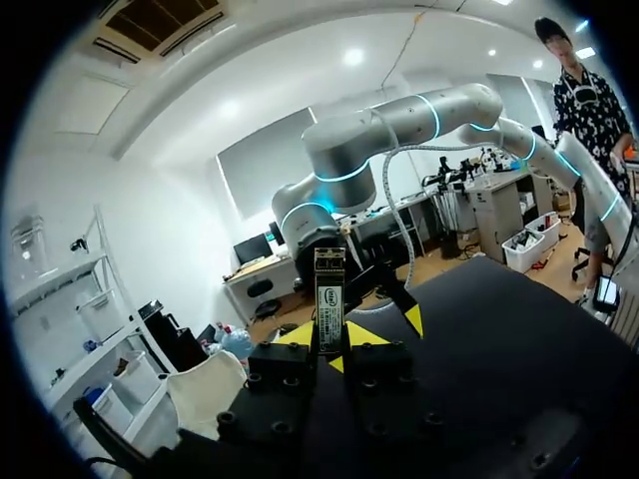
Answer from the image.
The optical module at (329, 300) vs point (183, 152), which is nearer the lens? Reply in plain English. That would be the optical module at (329, 300).
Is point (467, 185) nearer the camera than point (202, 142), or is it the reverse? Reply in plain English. I'd say point (467, 185).
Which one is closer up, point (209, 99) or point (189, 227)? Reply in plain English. point (209, 99)
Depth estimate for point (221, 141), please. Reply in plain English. Roughly 249 centimetres from the viewpoint.
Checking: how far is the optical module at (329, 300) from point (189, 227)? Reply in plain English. I'd say 281 centimetres.
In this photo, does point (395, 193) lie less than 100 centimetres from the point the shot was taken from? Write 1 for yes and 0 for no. 0
